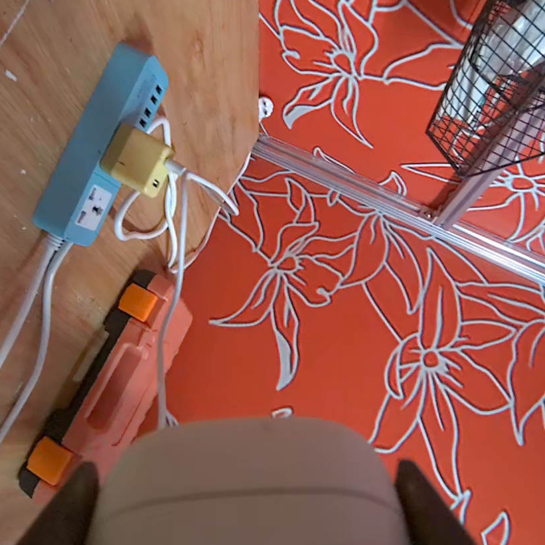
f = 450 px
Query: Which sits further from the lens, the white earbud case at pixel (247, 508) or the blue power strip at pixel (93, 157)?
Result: Looks like the blue power strip.
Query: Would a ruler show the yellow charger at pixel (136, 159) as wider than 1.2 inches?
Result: Yes
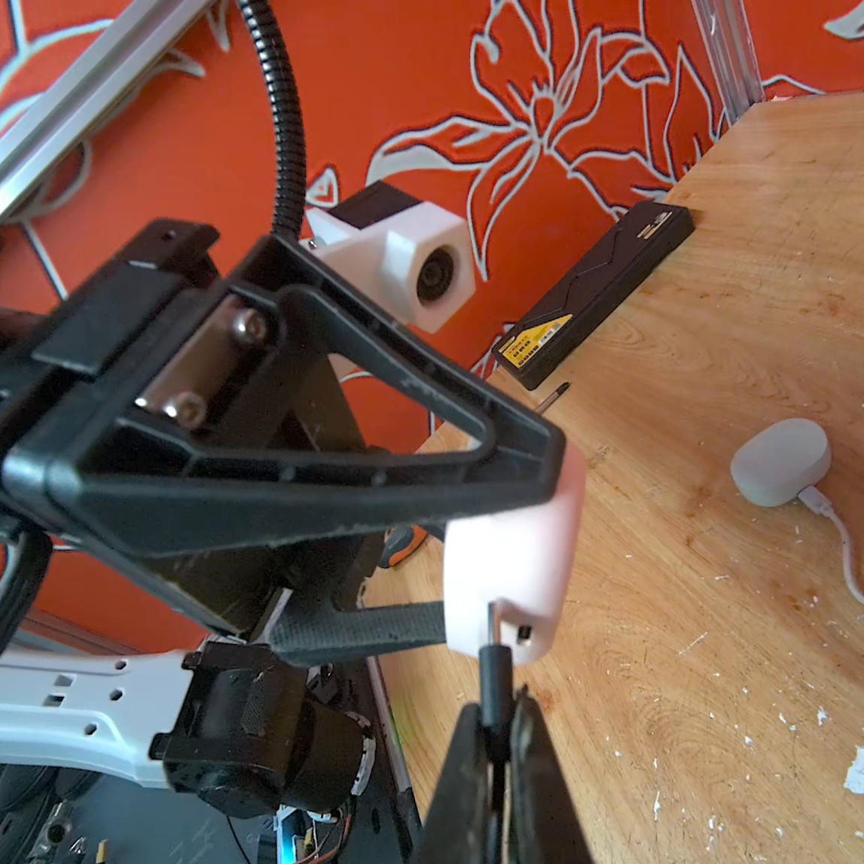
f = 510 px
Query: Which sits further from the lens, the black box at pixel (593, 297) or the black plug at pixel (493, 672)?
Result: Looks like the black box.
